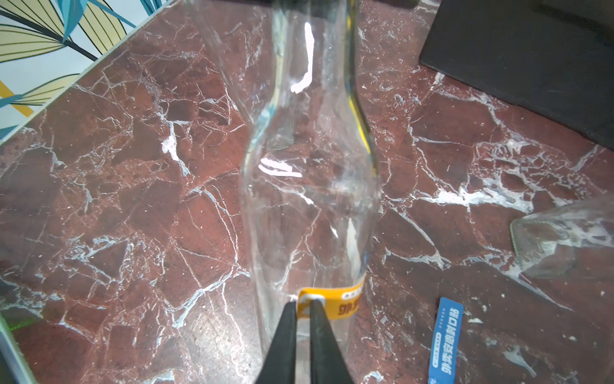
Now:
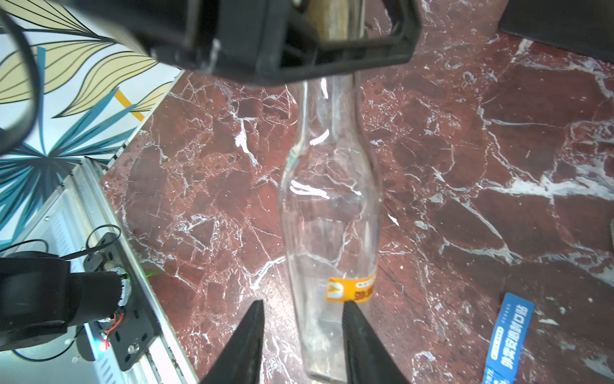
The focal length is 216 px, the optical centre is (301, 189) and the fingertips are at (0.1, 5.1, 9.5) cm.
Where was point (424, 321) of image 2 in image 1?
[371, 338]
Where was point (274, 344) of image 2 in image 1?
out of view
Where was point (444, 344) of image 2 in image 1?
[391, 360]
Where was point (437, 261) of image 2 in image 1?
[380, 272]
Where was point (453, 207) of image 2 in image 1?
[392, 217]
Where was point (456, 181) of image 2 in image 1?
[393, 192]
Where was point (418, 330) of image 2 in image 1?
[366, 348]
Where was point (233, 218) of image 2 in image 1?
[153, 238]
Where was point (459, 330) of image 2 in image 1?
[403, 342]
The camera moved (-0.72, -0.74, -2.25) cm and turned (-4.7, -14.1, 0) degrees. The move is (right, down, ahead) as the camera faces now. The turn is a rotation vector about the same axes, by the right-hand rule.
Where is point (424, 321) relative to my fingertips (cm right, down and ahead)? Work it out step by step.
Match in image 1: (371, 338)
Lens distortion: small
Without the rotation = (371, 338) rotated by (4.7, 14.1, 0) degrees = (430, 329)
Parallax in y = 329 - 321 = 8 px, too small to triangulate
Estimated depth: about 21.3 cm
Right of the camera: about 12.2 cm
Down from the camera: about 12.2 cm
Offset = (right, down, depth) - fingertips = (12.2, 12.2, 21.3) - (0.1, 5.1, 9.5) = (12.1, 7.1, 11.8) cm
Would the fingertips close on that exact spot? no
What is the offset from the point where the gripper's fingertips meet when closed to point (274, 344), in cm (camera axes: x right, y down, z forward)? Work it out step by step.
Match in image 1: out of view, so can't triangulate
Estimated depth: about 25.3 cm
Right of the camera: about -3.2 cm
Down from the camera: about 17.0 cm
Offset = (right, down, depth) - fingertips = (-3.2, 17.0, 25.3) - (0.1, 5.1, 9.5) = (-3.3, 11.9, 15.8) cm
Would the fingertips close on that exact spot? no
